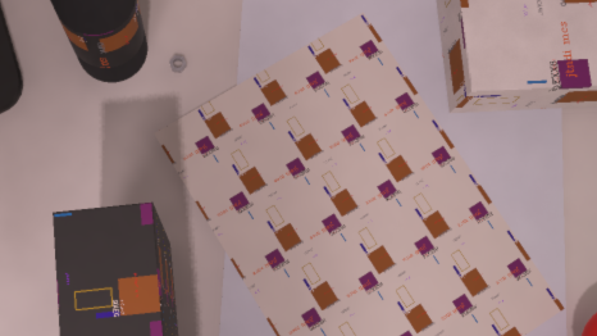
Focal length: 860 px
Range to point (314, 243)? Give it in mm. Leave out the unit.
704
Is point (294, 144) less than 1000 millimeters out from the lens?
yes
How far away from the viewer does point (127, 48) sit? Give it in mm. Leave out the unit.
656
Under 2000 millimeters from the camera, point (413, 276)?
yes
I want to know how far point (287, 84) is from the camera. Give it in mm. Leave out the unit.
729
